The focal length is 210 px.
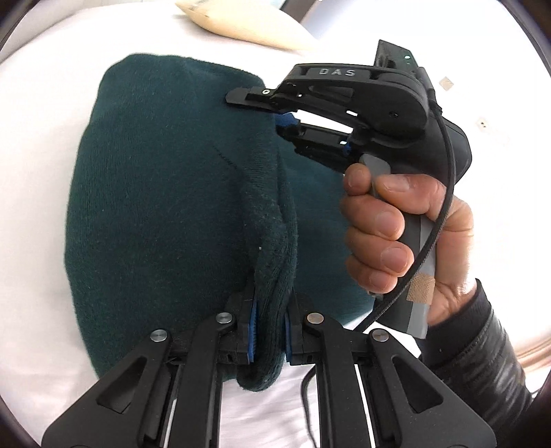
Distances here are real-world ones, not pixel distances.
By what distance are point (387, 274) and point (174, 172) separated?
141 mm

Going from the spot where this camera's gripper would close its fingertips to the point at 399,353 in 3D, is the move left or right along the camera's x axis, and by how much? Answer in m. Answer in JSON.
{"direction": "right", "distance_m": 0.045}

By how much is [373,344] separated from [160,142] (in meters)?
0.17

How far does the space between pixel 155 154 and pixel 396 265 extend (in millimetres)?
160

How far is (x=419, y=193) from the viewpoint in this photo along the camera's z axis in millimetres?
95

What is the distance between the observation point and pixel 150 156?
0.403 ft

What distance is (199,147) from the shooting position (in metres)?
0.14

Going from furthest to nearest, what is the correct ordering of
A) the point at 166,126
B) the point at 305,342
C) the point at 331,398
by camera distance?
the point at 166,126, the point at 305,342, the point at 331,398

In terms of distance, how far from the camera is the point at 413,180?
0.323 ft

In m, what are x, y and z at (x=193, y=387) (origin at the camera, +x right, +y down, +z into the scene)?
(-0.022, 0.046, 0.046)

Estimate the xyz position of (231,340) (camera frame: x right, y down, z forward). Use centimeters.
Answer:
(-1.6, 4.5, 7.5)

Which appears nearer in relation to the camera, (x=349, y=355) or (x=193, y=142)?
(x=349, y=355)

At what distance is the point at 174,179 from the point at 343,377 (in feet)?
0.45

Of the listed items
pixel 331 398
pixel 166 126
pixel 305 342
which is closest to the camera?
pixel 331 398

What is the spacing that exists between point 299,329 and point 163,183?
0.11 metres

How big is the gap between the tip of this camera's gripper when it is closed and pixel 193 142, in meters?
0.11

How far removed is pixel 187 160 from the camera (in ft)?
0.43

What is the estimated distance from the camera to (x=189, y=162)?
0.13 meters

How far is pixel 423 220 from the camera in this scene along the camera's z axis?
10.3cm

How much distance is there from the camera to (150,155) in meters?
0.12

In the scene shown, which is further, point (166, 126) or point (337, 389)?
point (166, 126)

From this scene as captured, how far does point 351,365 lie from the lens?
53 millimetres

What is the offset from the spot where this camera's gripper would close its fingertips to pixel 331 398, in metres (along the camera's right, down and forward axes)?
(0.017, 0.012, -0.088)

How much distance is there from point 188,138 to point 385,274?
15.2cm

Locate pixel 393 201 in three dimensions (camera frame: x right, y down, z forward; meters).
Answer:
(0.067, -0.013, 0.103)
